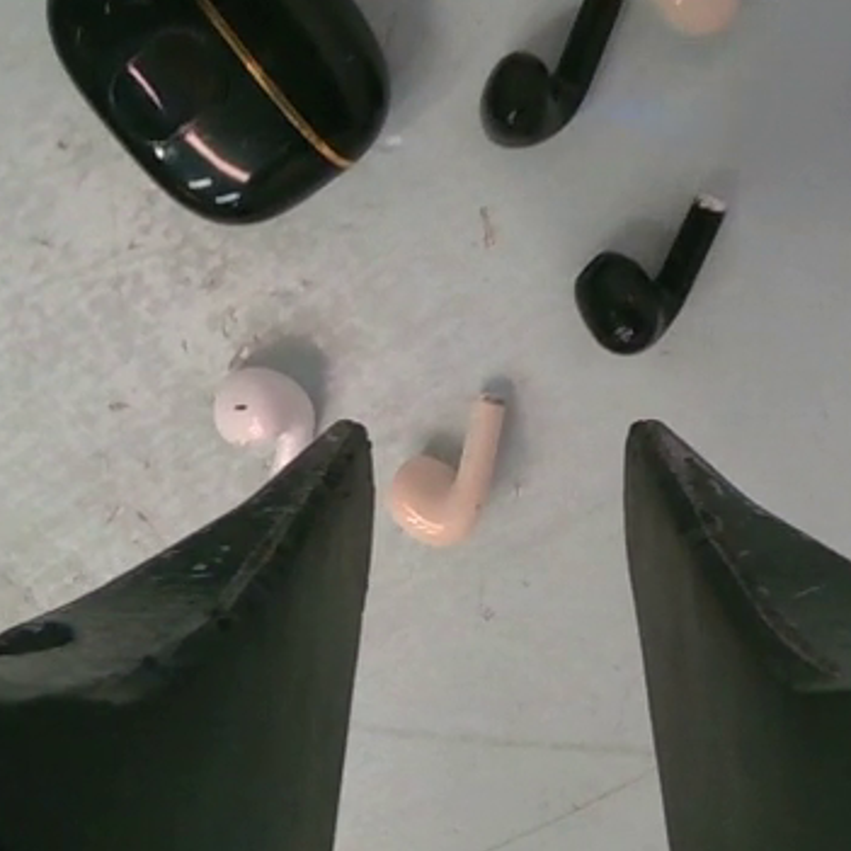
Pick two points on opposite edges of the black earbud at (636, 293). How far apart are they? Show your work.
True size ≈ 2.5 cm
Opposite edges: (585, 323), (709, 251)
Size in pixels = √((709 − 585)² + (323 − 251)²) = 143 px
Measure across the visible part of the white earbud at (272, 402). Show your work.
True size ≈ 1.4 cm
Opposite edges: (246, 444), (288, 378)
Size in pixels = √((288 − 246)² + (444 − 378)²) = 78 px
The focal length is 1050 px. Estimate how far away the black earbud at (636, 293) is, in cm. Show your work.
Depth = focal length × true size / size in pixels = 1050 × 2.5 / 143 = 18.4 cm
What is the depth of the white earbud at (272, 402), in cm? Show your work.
Depth = focal length × true size / size in pixels = 1050 × 1.4 / 78 = 18.8 cm
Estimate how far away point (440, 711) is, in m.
0.231
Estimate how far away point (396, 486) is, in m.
0.203
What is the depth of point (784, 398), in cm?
19.6
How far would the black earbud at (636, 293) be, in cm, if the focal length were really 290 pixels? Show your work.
Depth = focal length × true size / size in pixels = 290 × 2.5 / 143 = 5.1 cm
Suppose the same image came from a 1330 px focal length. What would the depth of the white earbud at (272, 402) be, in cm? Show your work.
Depth = focal length × true size / size in pixels = 1330 × 1.4 / 78 = 23.9 cm
